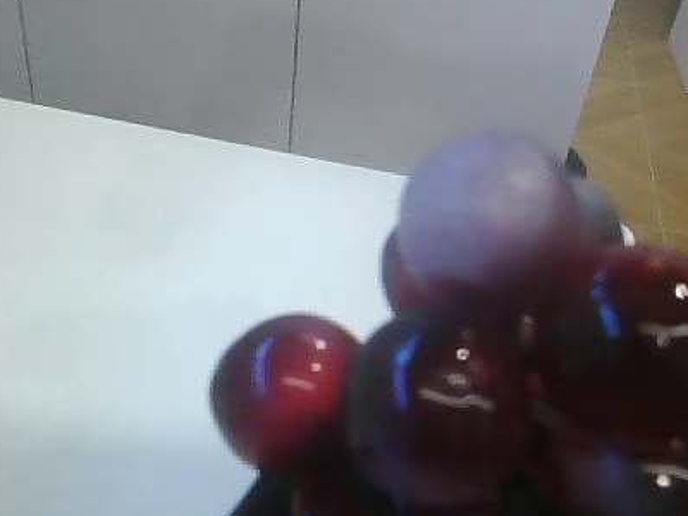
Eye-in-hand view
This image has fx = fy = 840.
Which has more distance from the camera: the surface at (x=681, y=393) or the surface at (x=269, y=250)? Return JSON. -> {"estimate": "surface at (x=269, y=250)"}
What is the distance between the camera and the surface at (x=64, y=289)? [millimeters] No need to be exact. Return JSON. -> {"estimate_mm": 512}
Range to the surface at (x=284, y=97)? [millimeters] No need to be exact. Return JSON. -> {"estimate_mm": 1176}
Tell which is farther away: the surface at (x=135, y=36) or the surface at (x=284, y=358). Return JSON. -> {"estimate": "surface at (x=135, y=36)"}
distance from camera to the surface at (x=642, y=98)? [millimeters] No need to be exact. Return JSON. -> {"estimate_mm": 2663}
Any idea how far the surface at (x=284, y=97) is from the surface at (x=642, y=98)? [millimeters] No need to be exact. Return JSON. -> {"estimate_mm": 1830}
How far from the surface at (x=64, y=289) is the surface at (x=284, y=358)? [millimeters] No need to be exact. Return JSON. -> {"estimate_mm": 451}
